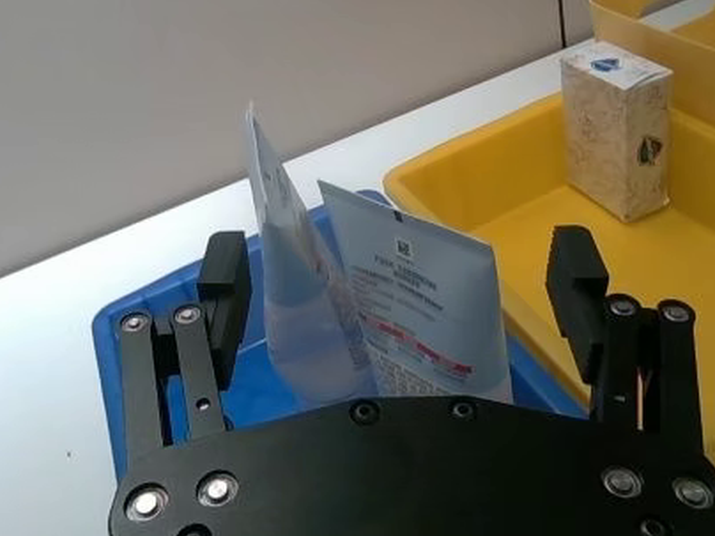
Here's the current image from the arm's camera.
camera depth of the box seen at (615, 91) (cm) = 40.4
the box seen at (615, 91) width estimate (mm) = 63
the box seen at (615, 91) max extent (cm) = 10.8
